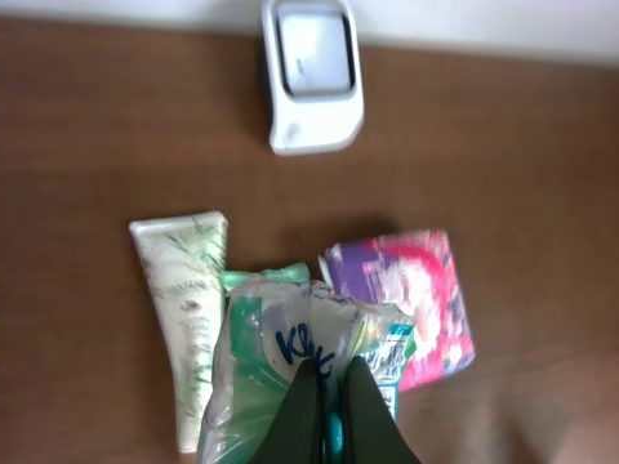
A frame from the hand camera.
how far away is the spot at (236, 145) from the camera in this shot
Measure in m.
0.424
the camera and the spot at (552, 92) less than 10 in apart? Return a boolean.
false
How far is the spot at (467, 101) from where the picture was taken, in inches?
20.6
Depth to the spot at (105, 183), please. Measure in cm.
38.2
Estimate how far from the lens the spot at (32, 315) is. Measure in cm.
34.5
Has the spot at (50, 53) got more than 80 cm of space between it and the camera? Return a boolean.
false
